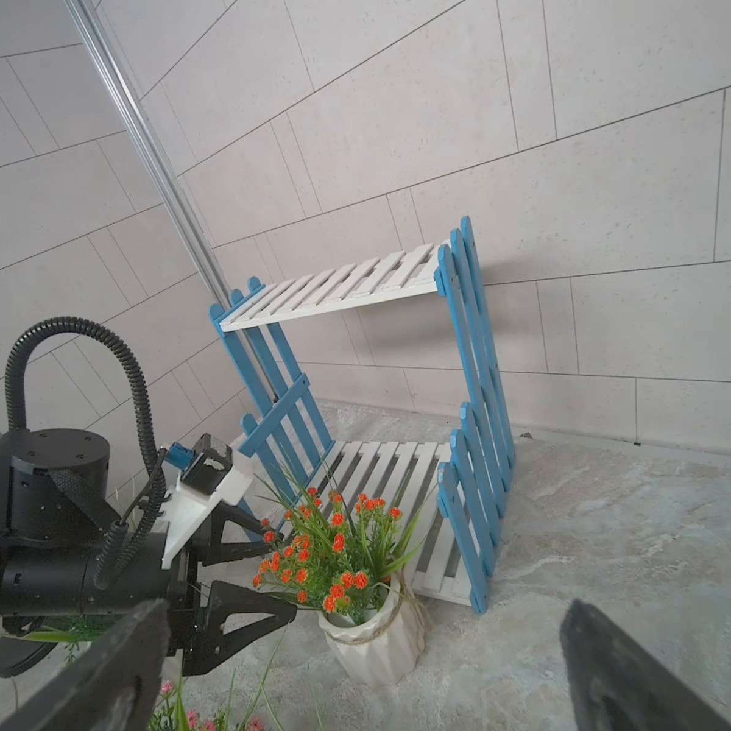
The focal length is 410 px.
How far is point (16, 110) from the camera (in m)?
0.66
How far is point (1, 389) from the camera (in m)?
0.67
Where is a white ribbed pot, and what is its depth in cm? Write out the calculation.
Position in the image: (375, 661)
Edge pixels: (338, 658), (418, 617)
Apparent span = sqrt((418 - 338)^2 + (658 - 617)^2) = 90 px
Actual span: about 7.9 cm
Distance from the camera = focal length * actual span / apparent span = 410 * 7.9 / 90 = 36.0 cm
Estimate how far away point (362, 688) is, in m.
0.38
